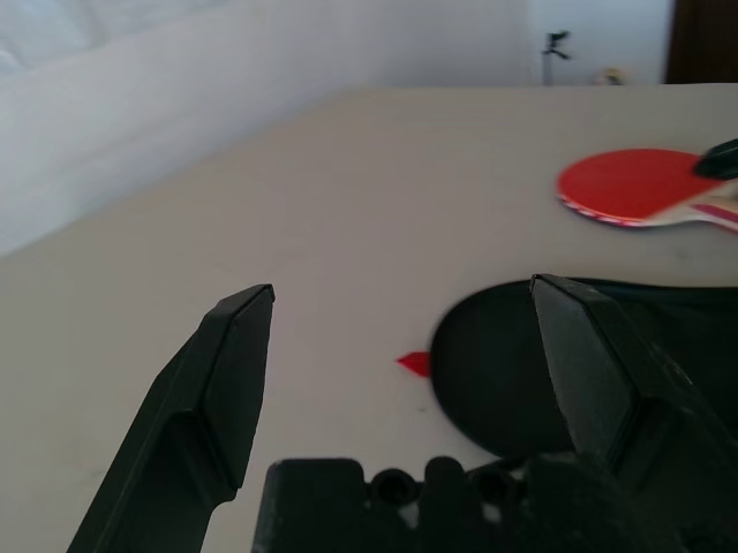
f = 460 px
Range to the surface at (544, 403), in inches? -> Approx. 11.7 in
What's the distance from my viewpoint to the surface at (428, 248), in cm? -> Approx. 49.2 cm
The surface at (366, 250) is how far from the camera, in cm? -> Approx. 51.7 cm
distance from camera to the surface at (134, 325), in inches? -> Approx. 19.4 in
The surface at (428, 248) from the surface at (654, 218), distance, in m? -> Approx. 0.217 m
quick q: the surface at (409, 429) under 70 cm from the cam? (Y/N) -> Y
